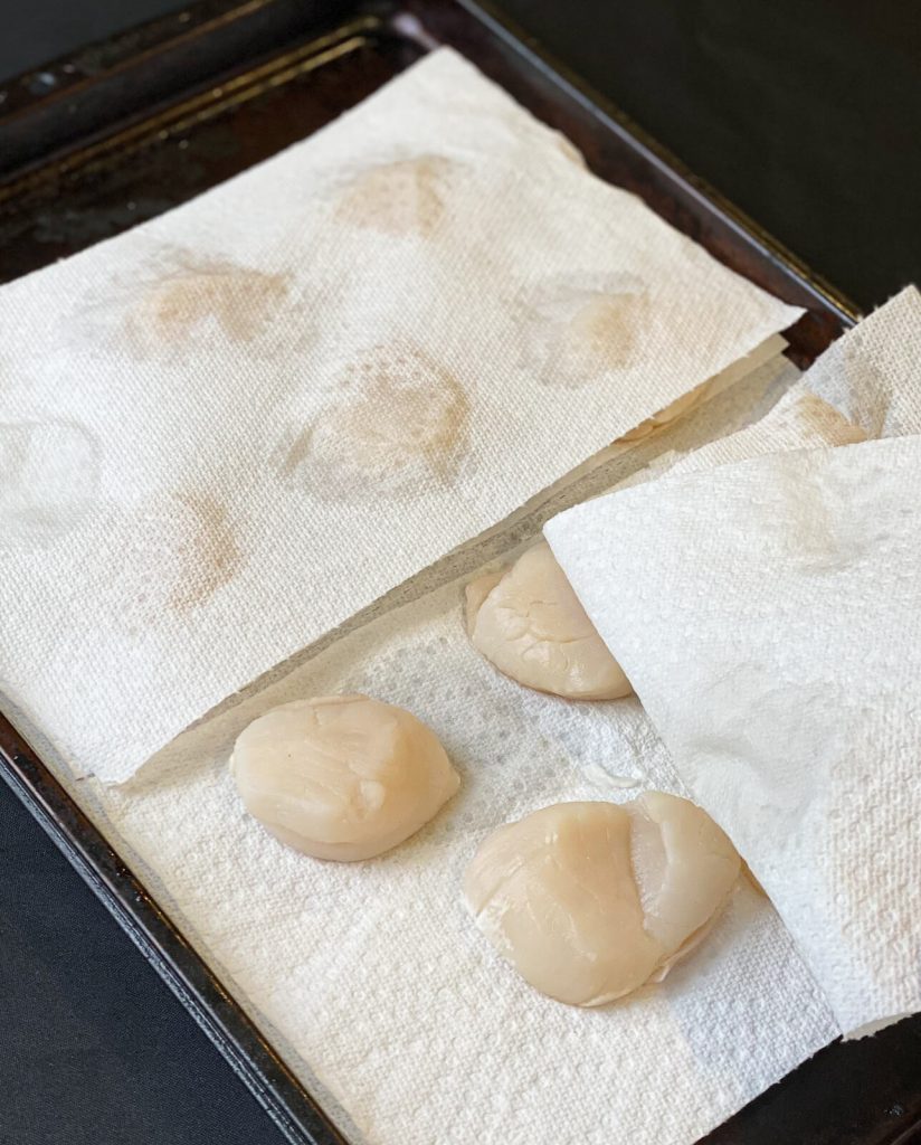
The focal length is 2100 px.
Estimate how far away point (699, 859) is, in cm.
39.1
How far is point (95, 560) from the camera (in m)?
0.419
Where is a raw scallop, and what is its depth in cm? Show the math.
Location: (599, 892)
Opposite edges: (476, 919), (739, 860)
Apparent size = √((739 - 476)² + (919 - 860)²) = 270 px
Physical size ≈ 5.0 cm
Distance = focal length × physical size / apparent size = 2100 × 5.0 / 270 = 38.9 cm
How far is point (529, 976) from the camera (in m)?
0.386
